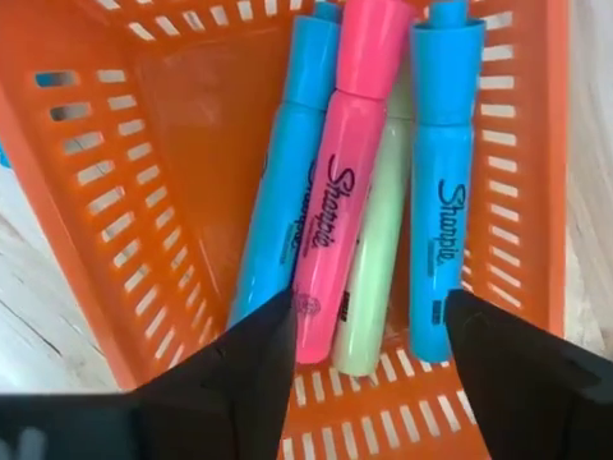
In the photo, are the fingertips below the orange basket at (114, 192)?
Yep
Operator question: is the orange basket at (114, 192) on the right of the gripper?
Nope
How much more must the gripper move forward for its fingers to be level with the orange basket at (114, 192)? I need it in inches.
0.2
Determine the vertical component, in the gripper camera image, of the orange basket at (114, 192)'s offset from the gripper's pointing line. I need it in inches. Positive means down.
-1.1
